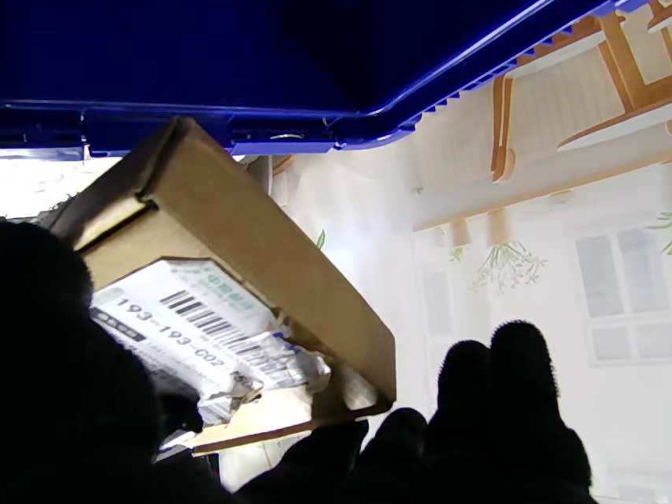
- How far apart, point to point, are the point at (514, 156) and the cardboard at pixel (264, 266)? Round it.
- 56 cm
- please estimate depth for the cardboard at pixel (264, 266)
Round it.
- 11 cm
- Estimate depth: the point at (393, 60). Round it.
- 26 cm
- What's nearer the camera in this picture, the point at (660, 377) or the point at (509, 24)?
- the point at (509, 24)
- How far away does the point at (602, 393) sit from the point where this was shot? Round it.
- 47 cm
